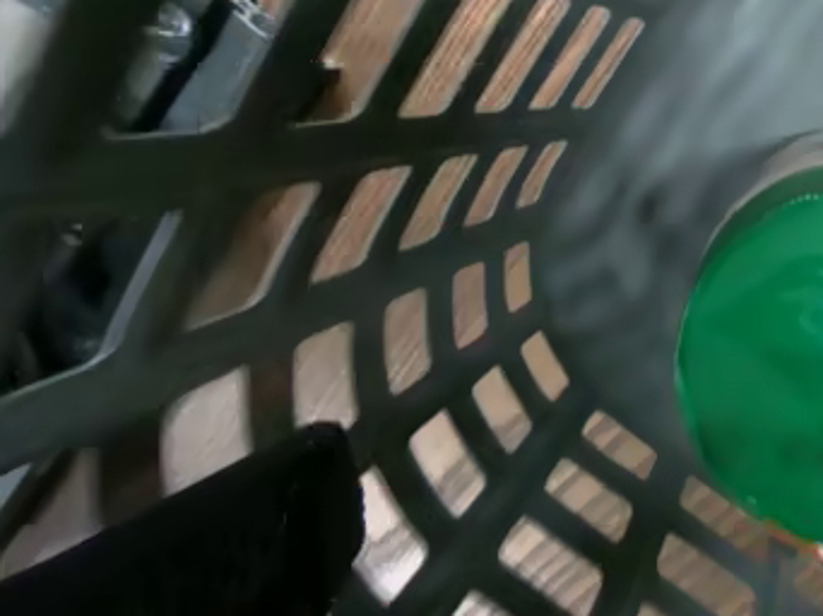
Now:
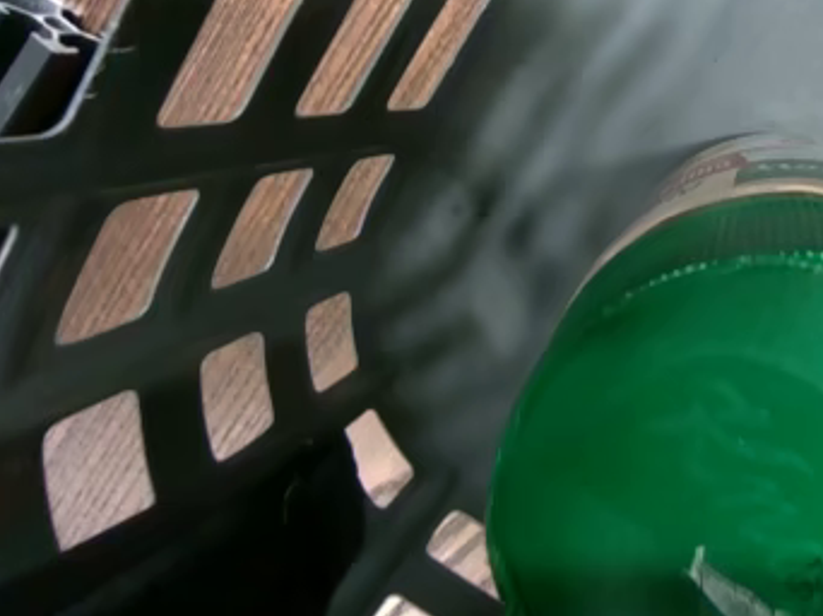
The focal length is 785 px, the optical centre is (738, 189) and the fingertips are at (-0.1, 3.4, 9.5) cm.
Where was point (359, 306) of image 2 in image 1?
[532, 256]
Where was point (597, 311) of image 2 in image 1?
[747, 224]
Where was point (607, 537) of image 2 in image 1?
[749, 370]
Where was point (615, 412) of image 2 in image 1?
[757, 288]
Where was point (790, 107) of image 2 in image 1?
out of view
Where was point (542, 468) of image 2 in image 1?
[711, 322]
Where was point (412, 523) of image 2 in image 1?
[571, 415]
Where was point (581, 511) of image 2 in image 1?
[733, 352]
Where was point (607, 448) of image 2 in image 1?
[752, 310]
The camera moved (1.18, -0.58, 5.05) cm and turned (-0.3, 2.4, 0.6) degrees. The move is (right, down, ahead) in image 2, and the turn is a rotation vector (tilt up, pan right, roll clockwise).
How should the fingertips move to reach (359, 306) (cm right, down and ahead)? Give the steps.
Match in image 1: (532, 256)
Lens distortion: small
Without the rotation = (532, 256) rotated by (0.3, -2.4, -0.6) degrees = (497, 255)
Disparity in x = 497 - 359 = 138 px
Pixels from centre = 497 - 738 = -241 px
Depth = (focal length * move right - pixels from centre * move ahead) / disparity = (785 * 1.18 - (-241) * 5.05) / 138 = (926.3 - (-1217.05)) / 138 = 2143.35 / 138 = 15.5 cm
Right of the camera = (x - centre x) * depth / focal length = (359 - 738) * 15.5 / 785 = -7.5 cm
Down from the camera = (y - centre y) * depth / focal length = (306 - 189) * 15.5 / 785 = 2.3 cm
Offset = (right, down, depth) - fingertips = (-7.5, 2.3, 15.5) - (-0.1, 3.4, 9.5) = (-7.4, -1.1, 6.0) cm
Is that point where the fingertips would close? no
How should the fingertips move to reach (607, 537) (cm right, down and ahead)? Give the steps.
Match in image 1: (749, 370)
Lens distortion: small
Without the rotation = (749, 370) rotated by (0.3, -2.4, -0.6) degrees = (718, 366)
Disparity in y = 366 - 537 = -171 px
Pixels from centre = 366 - 189 = 177 px
Depth = (focal length * move down - pixels from centre * move ahead) / disparity = (785 * (-0.58) - 177 * 5.05) / (-171) = (-455.3 - 893.85) / (-171) = -1349.15 / (-171) = 7.9 cm
Right of the camera = (x - centre x) * depth / focal length = (607 - 738) * 7.9 / 785 = -1.3 cm
Down from the camera = (y - centre y) * depth / focal length = (537 - 189) * 7.9 / 785 = 3.5 cm
Offset = (right, down, depth) - fingertips = (-1.3, 3.5, 7.9) - (-0.1, 3.4, 9.5) = (-1.2, 0.1, -1.6) cm
Is that point where the fingertips would close? yes
